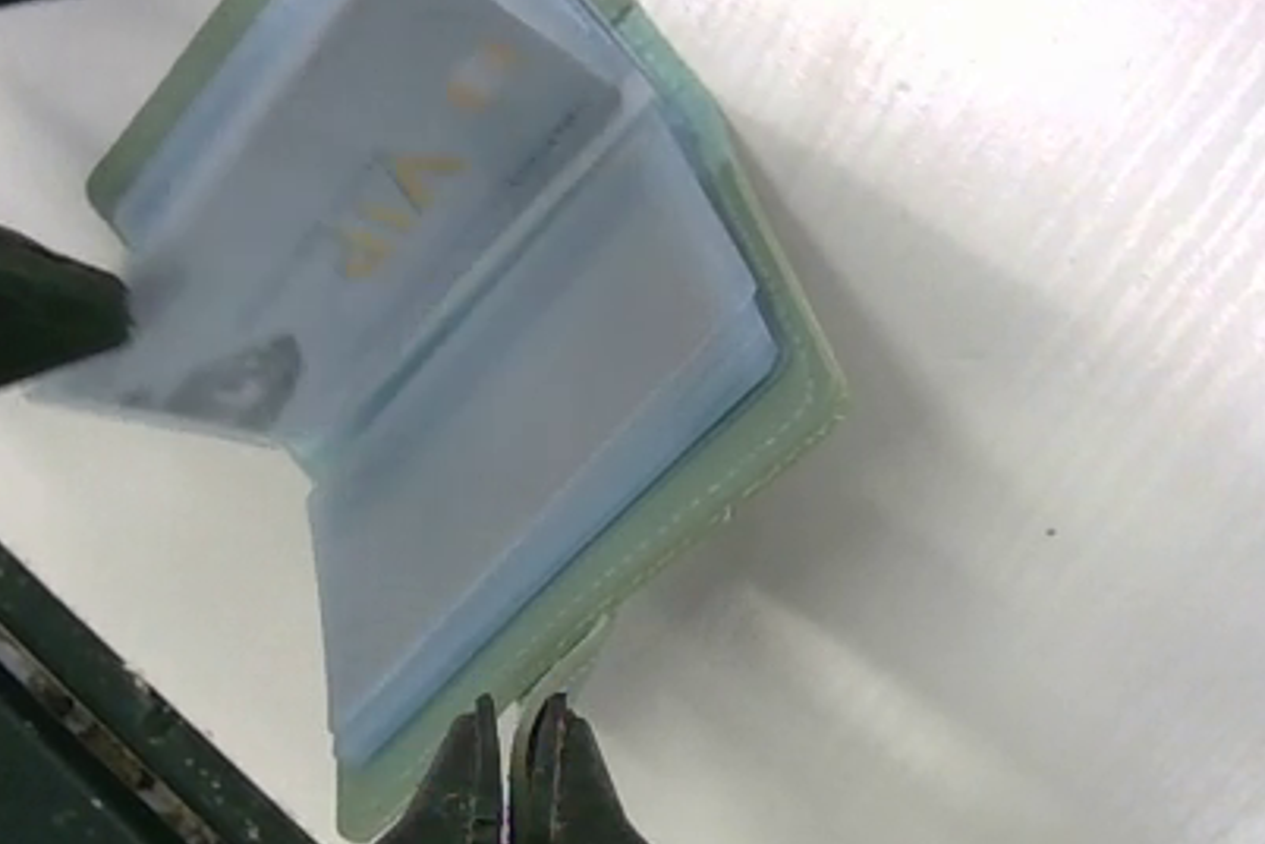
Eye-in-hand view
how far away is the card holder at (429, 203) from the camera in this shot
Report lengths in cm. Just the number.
18.3

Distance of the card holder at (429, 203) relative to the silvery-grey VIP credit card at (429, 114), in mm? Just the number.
16

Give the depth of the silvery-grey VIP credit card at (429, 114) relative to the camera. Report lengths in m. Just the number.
0.169

